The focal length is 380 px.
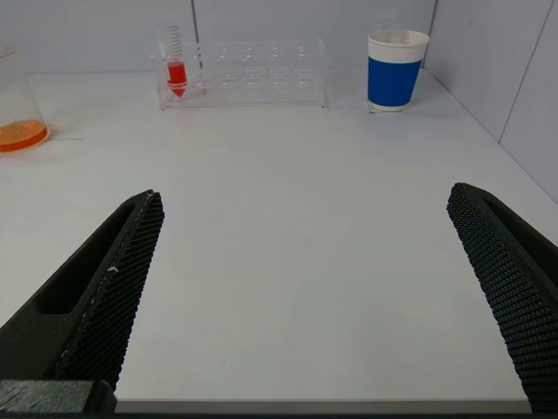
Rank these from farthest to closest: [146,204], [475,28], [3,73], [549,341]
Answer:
1. [475,28]
2. [3,73]
3. [146,204]
4. [549,341]

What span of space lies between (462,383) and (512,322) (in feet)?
0.514

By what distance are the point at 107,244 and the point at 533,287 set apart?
0.102 metres

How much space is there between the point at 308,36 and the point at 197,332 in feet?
1.846

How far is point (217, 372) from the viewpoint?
0.227 meters

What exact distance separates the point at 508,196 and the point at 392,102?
21.0 centimetres

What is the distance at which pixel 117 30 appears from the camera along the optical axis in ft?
2.124

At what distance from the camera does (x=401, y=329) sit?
24.8 centimetres

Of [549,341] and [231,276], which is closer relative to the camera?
[549,341]

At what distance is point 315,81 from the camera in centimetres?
57.0

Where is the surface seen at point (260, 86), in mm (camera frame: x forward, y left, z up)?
(553, 27, 179)

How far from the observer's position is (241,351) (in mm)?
238

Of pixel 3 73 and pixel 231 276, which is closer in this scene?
pixel 231 276

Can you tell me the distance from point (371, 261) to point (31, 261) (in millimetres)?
276

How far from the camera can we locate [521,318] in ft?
0.285

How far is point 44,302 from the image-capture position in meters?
0.080

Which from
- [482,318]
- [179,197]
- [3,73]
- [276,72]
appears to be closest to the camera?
[482,318]

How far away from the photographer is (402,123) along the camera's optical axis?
19.50 inches

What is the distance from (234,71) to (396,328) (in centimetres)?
51.8

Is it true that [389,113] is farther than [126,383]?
Yes

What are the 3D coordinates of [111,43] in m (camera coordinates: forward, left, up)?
(0.661, 0.293, 0.290)

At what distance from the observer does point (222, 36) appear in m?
0.652

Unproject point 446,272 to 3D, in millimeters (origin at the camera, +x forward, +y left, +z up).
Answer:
(289, -128, -48)
